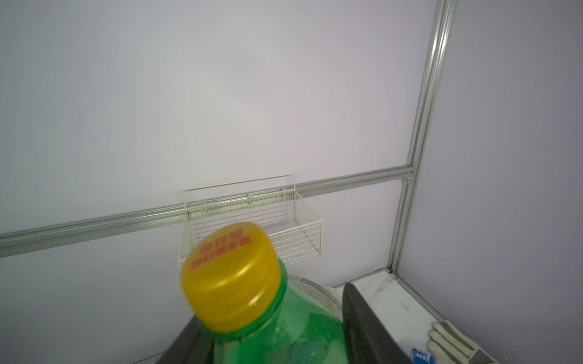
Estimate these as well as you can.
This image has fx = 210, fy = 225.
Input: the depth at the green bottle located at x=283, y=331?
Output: 7.0 cm
